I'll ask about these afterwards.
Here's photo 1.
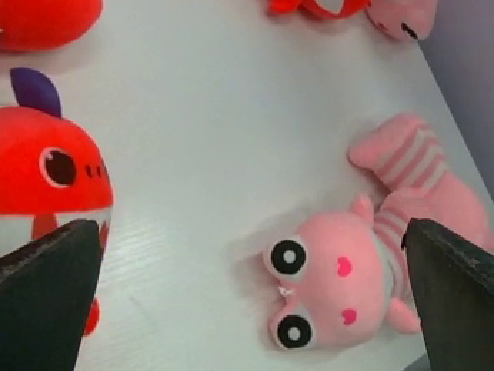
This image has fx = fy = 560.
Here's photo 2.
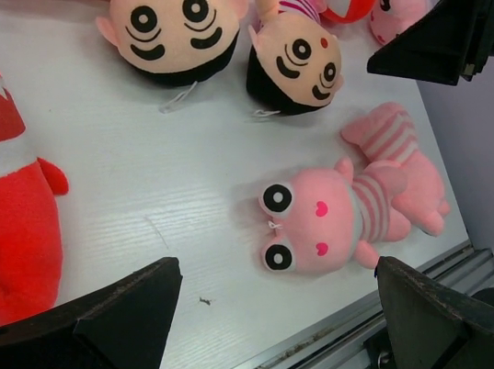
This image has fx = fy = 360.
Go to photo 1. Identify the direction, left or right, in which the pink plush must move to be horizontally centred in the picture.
left
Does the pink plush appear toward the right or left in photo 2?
right
